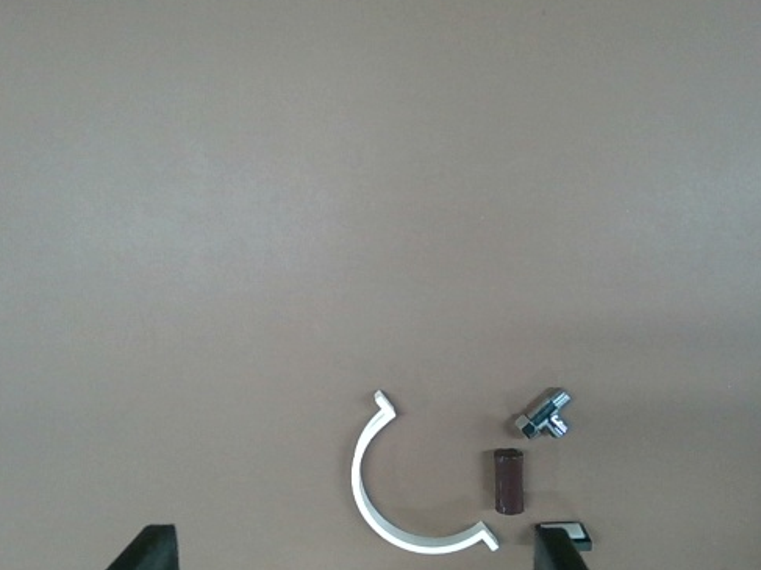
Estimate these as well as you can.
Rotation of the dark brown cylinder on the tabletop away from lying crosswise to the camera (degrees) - 89 deg
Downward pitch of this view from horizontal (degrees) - 87 deg
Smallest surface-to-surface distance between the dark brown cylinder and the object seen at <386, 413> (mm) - 20mm
